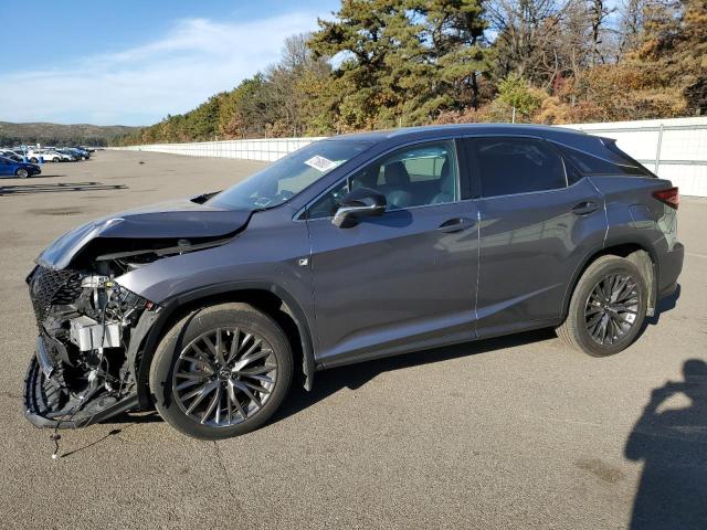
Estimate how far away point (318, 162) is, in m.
4.066
